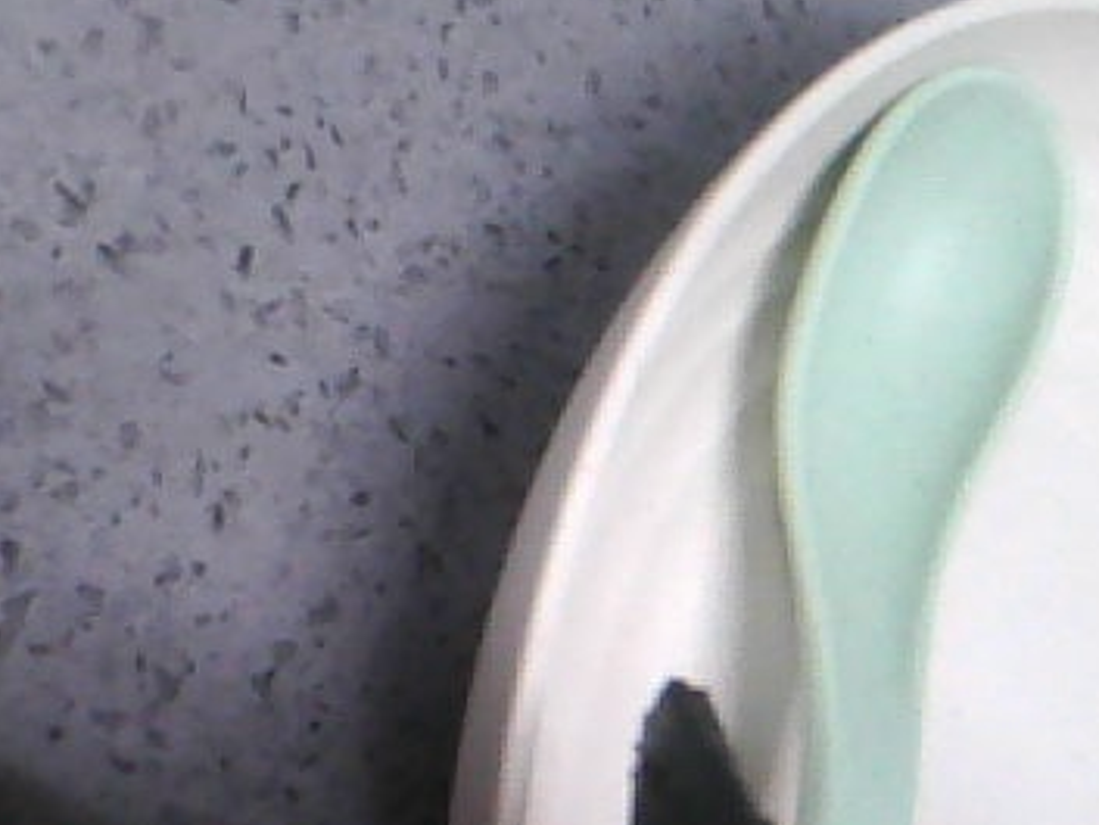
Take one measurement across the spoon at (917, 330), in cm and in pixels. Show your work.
Physical span ≈ 8.1 cm
Edges: (807, 760), (984, 69)
Span in the image = √((984 − 807)² + (760 − 69)²) = 713 px
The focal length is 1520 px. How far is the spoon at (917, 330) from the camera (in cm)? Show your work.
Distance from the camera = focal length × physical span ÷ span in the image = 1520 × 8.1 ÷ 713 = 17.3 cm
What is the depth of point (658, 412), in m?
0.160
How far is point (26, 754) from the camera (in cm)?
13.7
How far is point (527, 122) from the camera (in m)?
0.177
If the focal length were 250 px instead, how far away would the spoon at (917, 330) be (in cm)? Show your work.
Distance from the camera = focal length × physical span ÷ span in the image = 250 × 8.1 ÷ 713 = 2.8 cm
